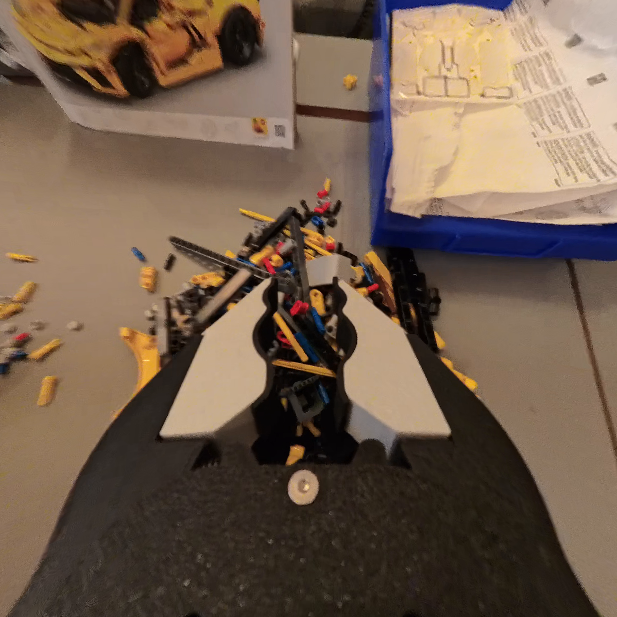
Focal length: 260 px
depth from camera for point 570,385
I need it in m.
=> 0.205 metres
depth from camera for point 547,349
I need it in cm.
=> 21.5 centimetres
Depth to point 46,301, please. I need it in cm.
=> 23.0 centimetres
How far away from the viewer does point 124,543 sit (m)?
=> 0.043 metres
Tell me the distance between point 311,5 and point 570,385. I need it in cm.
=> 230.1 centimetres
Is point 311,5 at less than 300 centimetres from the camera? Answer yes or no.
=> Yes
